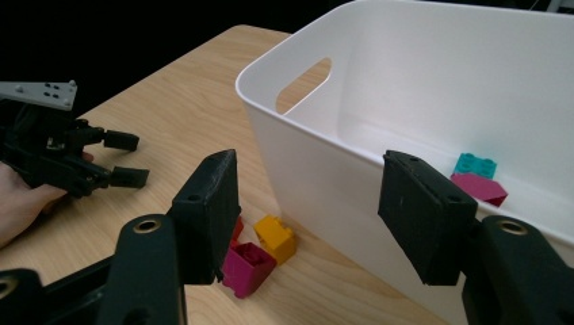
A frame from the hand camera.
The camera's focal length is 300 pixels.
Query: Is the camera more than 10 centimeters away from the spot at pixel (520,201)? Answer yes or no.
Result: yes
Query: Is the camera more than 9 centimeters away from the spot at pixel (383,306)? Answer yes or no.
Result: yes
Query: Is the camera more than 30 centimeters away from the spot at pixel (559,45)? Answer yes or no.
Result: no
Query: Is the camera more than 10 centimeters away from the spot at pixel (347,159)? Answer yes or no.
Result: yes
